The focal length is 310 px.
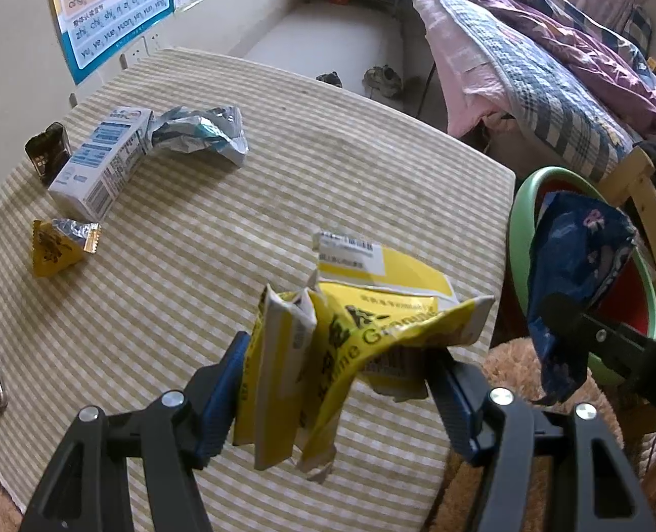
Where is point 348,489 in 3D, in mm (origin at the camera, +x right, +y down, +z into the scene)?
(11, 139, 156)

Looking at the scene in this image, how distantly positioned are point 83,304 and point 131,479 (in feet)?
0.431

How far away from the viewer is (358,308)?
0.086 m

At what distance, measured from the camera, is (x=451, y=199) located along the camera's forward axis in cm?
27.0

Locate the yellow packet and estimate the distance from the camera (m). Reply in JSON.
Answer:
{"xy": [341, 340], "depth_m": 0.082}

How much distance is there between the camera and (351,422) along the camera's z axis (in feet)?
0.581

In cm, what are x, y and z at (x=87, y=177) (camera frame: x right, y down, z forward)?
(-19.3, -6.9, 18.6)

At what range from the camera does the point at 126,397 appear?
0.161 m

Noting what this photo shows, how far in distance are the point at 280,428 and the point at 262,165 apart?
0.221 metres

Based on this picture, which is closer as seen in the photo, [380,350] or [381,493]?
[380,350]

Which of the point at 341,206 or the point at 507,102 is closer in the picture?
the point at 341,206

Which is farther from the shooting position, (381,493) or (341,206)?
(341,206)

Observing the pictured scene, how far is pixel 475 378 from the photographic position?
0.083 m

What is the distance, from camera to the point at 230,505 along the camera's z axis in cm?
14.2

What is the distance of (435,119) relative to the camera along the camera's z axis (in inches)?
24.40

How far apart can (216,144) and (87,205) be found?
12.0 centimetres

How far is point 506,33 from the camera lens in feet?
1.777

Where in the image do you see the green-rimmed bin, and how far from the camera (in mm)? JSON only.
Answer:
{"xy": [521, 203], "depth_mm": 249}

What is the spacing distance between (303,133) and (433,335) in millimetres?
251

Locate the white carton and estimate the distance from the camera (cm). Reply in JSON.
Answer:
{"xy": [97, 167], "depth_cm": 19.1}
